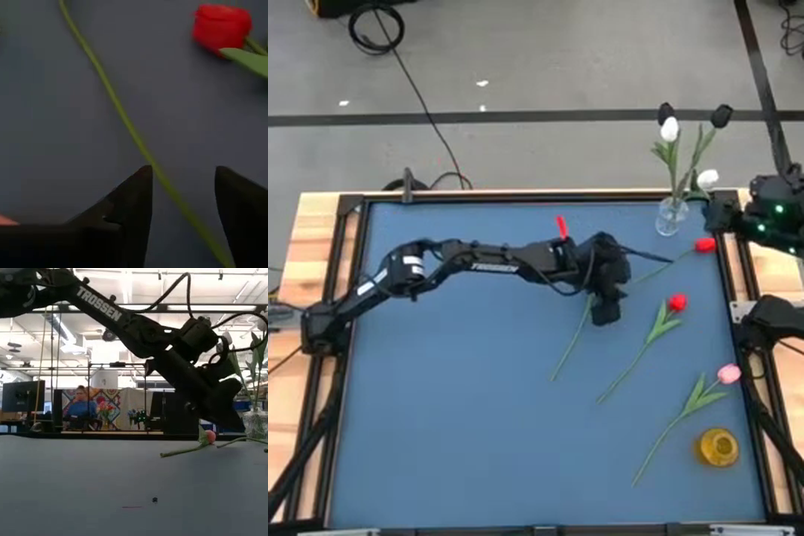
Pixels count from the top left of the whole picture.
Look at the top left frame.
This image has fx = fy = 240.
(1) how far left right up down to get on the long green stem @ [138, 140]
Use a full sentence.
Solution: The in-plane displacement between the gripper axis and the long green stem @ [138, 140] amounts to 2.7 cm to the left and 0.2 cm up.
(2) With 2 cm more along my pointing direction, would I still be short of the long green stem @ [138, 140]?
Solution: yep
